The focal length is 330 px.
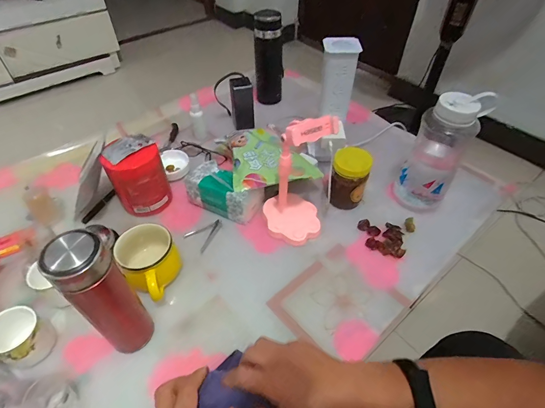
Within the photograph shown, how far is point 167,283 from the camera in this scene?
56.6 centimetres

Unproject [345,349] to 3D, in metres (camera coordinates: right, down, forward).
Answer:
(0.112, 0.223, 0.501)

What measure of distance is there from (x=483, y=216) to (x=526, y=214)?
1.08 m

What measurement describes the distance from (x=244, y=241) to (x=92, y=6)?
86.02 inches

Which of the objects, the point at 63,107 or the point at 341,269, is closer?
the point at 341,269

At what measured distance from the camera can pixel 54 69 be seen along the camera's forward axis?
2.04 meters

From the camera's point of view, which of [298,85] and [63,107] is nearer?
[298,85]

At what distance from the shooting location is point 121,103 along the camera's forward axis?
2396 mm

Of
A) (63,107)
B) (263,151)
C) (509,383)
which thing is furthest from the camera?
(63,107)

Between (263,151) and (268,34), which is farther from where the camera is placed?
(268,34)

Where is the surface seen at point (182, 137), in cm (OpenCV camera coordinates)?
(-23.2, -17.2, 84.5)

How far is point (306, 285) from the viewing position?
1.887 feet

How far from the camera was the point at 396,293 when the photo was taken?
56.3 centimetres

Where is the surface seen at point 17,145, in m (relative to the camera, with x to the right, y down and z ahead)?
(-1.664, -0.384, 2.141)

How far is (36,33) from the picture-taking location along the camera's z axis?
1.90 m

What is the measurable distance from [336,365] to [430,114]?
42.7 cm

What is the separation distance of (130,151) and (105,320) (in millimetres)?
310

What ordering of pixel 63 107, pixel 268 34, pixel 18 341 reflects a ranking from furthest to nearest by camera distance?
pixel 63 107 → pixel 268 34 → pixel 18 341

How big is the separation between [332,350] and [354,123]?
658 mm

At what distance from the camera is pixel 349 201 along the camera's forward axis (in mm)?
686

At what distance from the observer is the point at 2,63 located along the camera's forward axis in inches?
74.99

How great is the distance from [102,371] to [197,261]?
0.698ft

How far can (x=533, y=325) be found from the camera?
3.628ft
